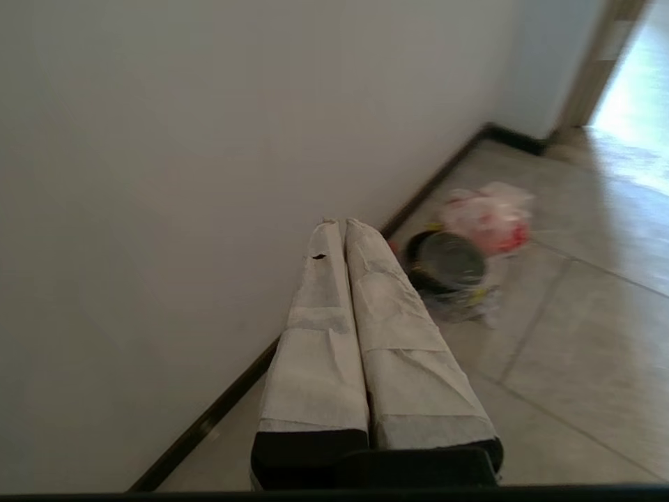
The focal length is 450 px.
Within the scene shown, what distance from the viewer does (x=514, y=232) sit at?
43.06 inches

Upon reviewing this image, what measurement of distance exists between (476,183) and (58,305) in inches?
43.22

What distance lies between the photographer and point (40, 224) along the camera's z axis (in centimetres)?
39.6

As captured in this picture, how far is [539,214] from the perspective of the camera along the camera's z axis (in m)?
1.19

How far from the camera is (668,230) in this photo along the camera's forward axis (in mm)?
1153

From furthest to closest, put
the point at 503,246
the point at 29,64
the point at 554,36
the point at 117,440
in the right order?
the point at 554,36 > the point at 503,246 > the point at 117,440 > the point at 29,64

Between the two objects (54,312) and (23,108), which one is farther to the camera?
(54,312)

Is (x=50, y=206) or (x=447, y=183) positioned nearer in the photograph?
(x=50, y=206)

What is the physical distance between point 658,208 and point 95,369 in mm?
1324

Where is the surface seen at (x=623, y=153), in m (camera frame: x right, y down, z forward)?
(0.841, -0.286, 1.390)

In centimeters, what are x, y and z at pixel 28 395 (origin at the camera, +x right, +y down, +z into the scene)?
(-31.0, 14.6, 43.5)

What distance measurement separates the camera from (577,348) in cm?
90.7

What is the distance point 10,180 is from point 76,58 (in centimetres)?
11.5

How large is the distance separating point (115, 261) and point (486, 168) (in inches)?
43.66

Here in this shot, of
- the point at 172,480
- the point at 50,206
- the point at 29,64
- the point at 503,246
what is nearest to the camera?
the point at 29,64

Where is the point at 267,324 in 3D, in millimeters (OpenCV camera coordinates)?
(-122, 133, 812)

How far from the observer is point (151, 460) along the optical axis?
0.70 meters

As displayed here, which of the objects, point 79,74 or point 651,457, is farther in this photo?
point 651,457

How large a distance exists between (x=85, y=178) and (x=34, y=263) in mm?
92

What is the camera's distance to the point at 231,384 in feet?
2.66

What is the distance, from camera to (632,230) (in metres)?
1.15

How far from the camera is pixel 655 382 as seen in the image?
861mm

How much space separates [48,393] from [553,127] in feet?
4.73
